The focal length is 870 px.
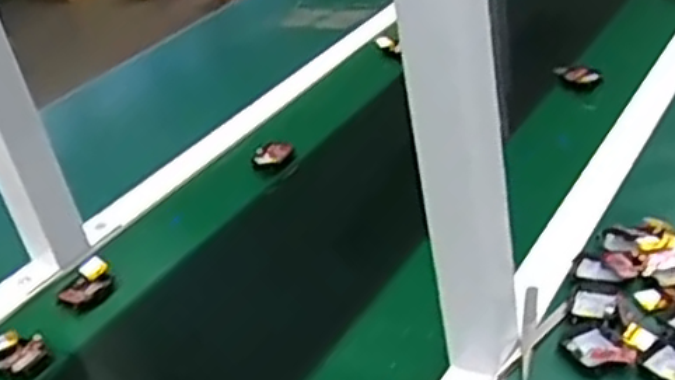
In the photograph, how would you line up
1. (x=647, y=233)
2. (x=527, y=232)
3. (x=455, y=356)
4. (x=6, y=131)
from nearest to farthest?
1. (x=455, y=356)
2. (x=647, y=233)
3. (x=6, y=131)
4. (x=527, y=232)

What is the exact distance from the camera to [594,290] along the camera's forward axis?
0.636m

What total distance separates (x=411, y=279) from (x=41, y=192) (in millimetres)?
341

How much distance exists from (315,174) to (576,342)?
44.7 cm

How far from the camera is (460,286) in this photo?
0.571 m

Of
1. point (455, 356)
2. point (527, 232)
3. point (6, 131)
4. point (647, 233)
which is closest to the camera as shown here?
point (455, 356)

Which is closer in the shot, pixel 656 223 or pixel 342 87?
pixel 656 223

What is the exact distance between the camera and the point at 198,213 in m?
0.845

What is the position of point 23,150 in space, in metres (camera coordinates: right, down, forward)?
(-0.262, -0.033, 0.767)

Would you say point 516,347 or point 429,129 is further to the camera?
point 516,347

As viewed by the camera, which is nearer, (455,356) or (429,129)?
(429,129)

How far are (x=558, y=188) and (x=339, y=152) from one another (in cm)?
27.3

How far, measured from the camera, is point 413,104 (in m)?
0.513

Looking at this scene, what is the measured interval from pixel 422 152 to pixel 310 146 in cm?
43.5

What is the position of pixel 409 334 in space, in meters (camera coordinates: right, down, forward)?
(0.054, 0.107, 0.646)

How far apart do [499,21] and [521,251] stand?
0.561 meters

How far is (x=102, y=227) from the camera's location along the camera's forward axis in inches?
34.18

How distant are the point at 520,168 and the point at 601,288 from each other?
40.9 centimetres

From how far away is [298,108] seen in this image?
36.87 inches

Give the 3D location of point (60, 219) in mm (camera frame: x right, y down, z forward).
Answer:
(-243, 26, 803)

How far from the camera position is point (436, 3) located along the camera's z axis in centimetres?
48.0

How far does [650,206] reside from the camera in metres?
0.697

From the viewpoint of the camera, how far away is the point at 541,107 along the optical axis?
0.972m
